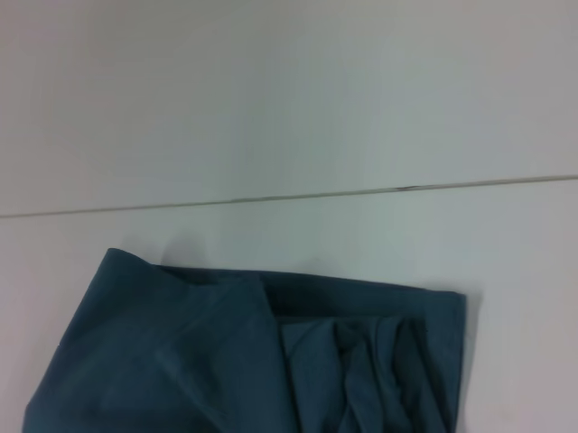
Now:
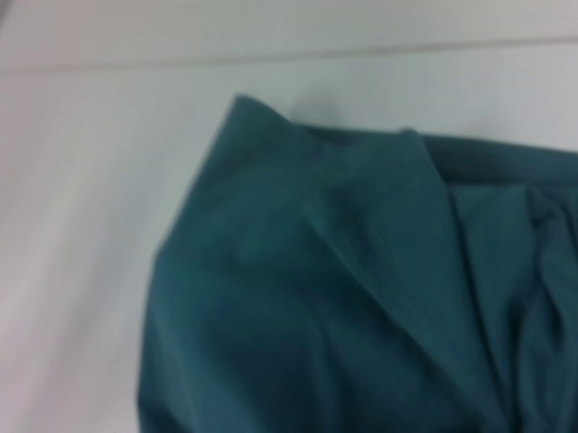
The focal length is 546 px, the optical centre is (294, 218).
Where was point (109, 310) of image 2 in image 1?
out of view
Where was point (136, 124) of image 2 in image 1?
[16, 263]
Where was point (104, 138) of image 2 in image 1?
out of view
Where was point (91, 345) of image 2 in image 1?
out of view
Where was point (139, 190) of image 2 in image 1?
[17, 329]
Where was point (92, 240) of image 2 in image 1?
out of view
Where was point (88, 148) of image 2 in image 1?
out of view
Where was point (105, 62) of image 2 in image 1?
out of view
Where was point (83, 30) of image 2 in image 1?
out of view
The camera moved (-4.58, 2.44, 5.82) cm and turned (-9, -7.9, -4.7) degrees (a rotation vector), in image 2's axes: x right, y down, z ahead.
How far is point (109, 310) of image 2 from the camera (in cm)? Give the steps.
In image 1: out of view, so can't triangulate
Estimated depth ~ 43.1 cm
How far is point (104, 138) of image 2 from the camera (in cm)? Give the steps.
In image 1: out of view, so can't triangulate
Estimated depth ~ 52.2 cm
